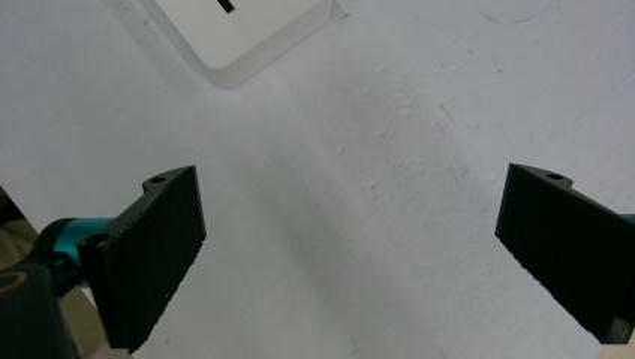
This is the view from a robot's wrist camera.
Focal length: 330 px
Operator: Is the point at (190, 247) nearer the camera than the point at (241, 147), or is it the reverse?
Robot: the point at (190, 247)
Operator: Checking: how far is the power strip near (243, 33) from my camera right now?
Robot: 0.170 metres
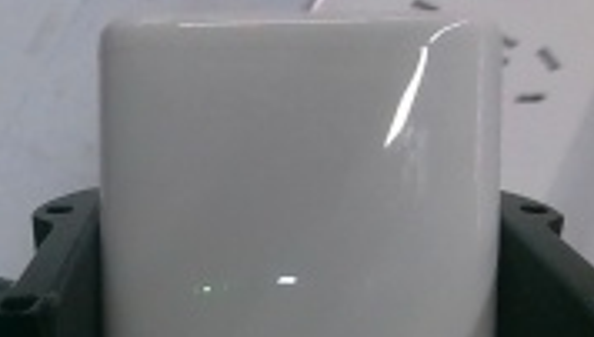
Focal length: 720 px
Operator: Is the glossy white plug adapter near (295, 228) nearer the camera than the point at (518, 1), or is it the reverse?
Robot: the glossy white plug adapter near (295, 228)
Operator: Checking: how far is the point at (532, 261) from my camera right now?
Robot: 0.090 metres
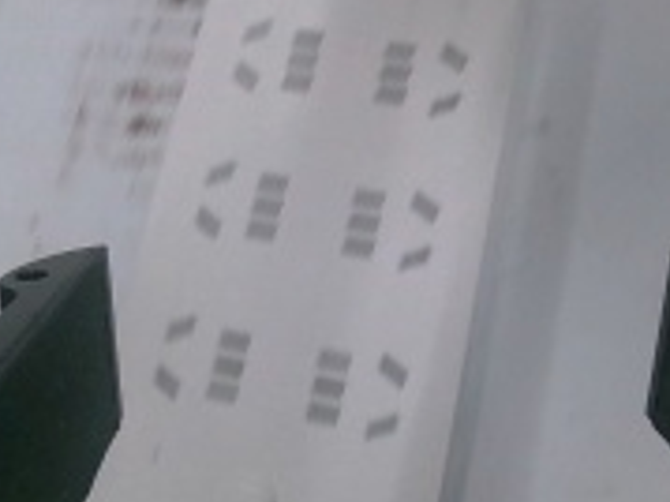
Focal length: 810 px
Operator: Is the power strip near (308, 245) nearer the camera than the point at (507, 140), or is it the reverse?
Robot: the power strip near (308, 245)
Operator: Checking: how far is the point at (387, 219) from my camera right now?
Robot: 0.203 metres
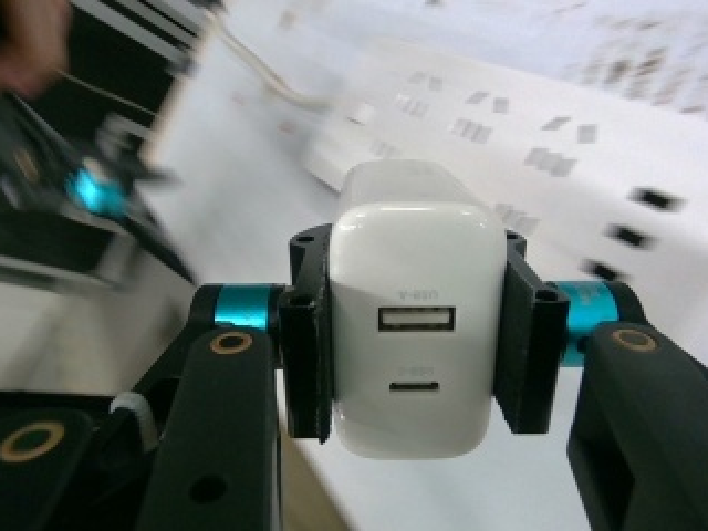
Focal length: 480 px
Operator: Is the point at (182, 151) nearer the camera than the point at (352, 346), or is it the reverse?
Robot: the point at (352, 346)
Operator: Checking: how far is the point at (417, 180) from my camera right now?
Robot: 0.101 metres
